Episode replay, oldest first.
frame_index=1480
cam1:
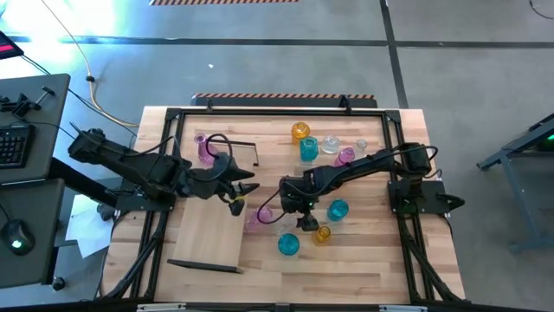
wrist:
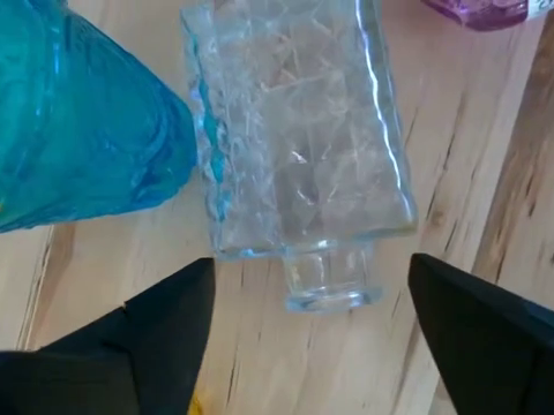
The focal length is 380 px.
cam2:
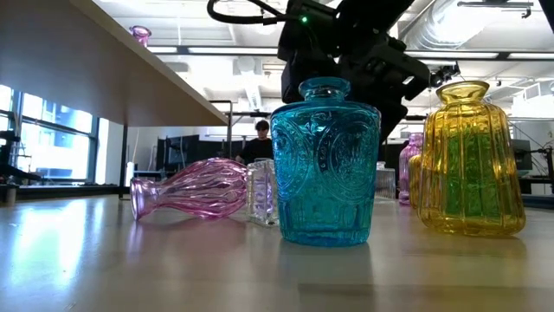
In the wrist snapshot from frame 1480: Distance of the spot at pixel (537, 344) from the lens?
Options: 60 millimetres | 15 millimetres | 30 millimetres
60 millimetres
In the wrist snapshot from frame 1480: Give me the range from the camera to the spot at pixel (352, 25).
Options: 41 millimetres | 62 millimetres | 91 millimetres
91 millimetres
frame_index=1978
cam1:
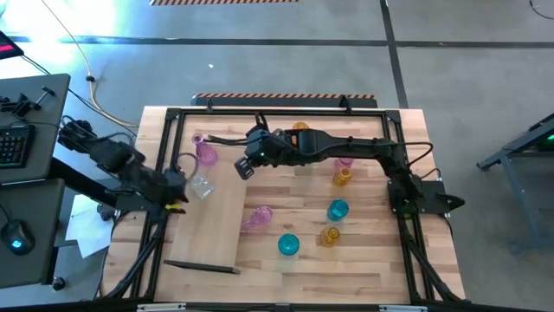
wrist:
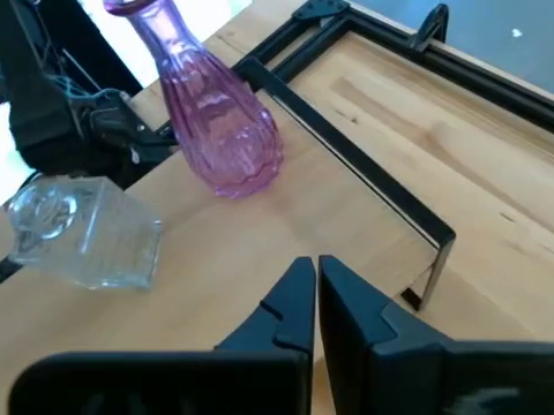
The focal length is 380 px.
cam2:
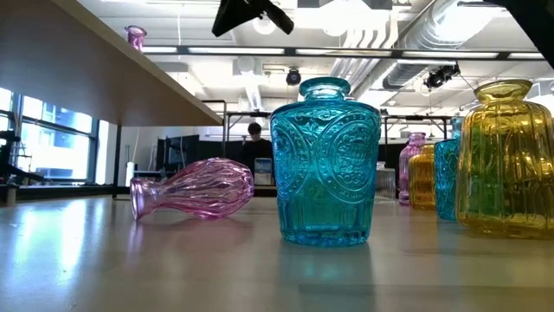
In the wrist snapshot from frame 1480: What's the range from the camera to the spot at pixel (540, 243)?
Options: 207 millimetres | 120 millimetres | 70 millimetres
120 millimetres
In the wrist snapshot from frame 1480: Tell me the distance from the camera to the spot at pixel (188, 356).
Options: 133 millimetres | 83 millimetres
83 millimetres
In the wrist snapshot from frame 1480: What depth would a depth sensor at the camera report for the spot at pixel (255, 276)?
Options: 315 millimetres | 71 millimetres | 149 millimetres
149 millimetres
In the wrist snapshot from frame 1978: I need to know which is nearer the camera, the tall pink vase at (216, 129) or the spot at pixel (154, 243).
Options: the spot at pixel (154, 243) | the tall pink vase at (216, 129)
the tall pink vase at (216, 129)
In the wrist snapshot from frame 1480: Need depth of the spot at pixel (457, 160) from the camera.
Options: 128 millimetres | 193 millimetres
128 millimetres
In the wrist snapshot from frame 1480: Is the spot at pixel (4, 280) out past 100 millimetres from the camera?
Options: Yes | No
Yes
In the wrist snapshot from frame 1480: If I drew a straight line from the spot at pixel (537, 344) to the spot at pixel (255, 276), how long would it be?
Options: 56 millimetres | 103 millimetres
103 millimetres
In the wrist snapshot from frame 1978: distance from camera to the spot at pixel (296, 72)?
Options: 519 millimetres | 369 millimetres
519 millimetres
